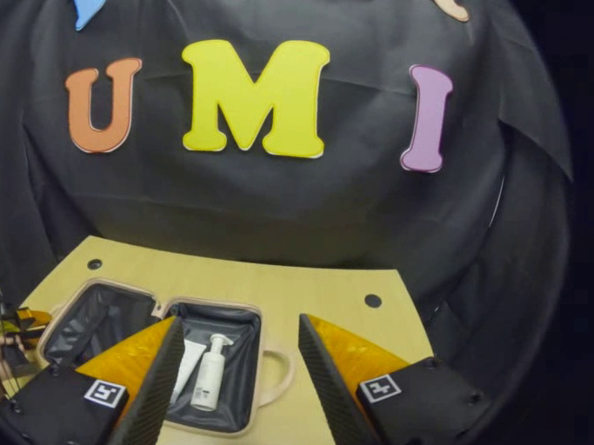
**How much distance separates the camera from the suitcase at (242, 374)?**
Roughly 47.1 centimetres.

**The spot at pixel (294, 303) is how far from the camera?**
It's 71.4 centimetres away.

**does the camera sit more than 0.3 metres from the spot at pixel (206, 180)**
yes

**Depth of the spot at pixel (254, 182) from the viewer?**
About 74.2 centimetres.

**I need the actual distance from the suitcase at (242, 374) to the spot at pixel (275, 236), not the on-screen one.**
45.6 centimetres or so.

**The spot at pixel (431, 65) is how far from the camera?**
59.6 centimetres, roughly.

